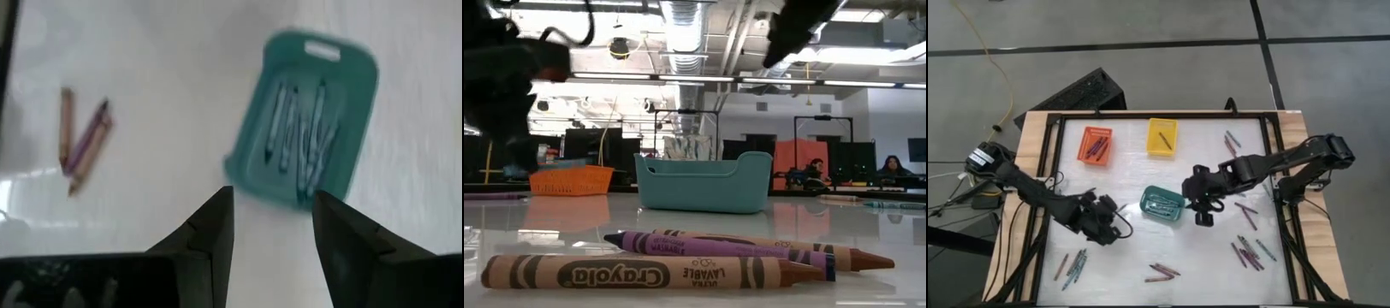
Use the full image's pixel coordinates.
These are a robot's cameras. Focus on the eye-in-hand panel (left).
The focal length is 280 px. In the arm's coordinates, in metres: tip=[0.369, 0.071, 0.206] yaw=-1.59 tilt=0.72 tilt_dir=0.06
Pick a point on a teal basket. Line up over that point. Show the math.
Teal basket: pixel (306, 121)
Spot straight below the gripper: (273, 236)
Gap right in the image ≈ 0.037 m
Gap up in the image ≈ 0.116 m
Image right, in the arm's axes = (cos(yaw), sin(yaw)) = (cos(-1.59), sin(-1.59)) = (-0.019, -1.000)
Image up, in the arm's axes = (-sin(yaw), cos(yaw)) = (1.000, -0.019)
Move = gap right · image right + gap up · image up = 0.037 · (-0.019, -1.000) + 0.116 · (1.000, -0.019) = (0.115, -0.039) m
New position = tip + move = (0.369, 0.071) + (0.115, -0.039) = (0.484, 0.032) m
Length of the move = √(0.115² + (-0.039)²) = 0.121 m
Already lined up (within 0.02 m)? 0.121 ≥ 0.02, so no
